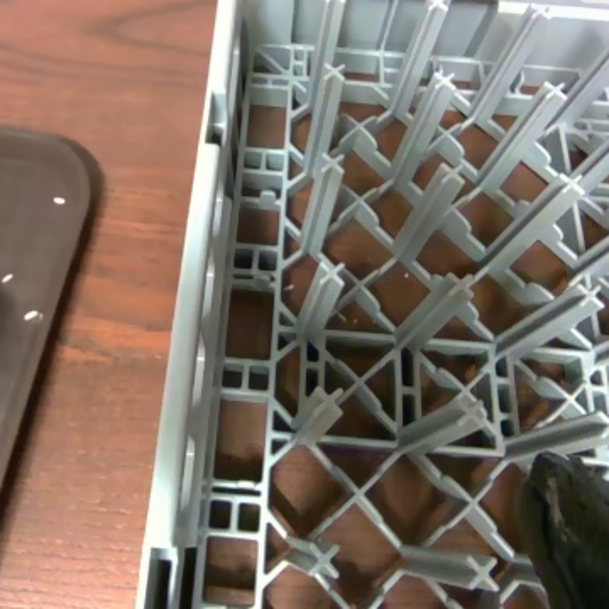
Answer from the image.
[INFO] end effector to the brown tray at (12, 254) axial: 9.0 inches
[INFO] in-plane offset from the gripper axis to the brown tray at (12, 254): 5.4 inches left, then 1.4 inches down
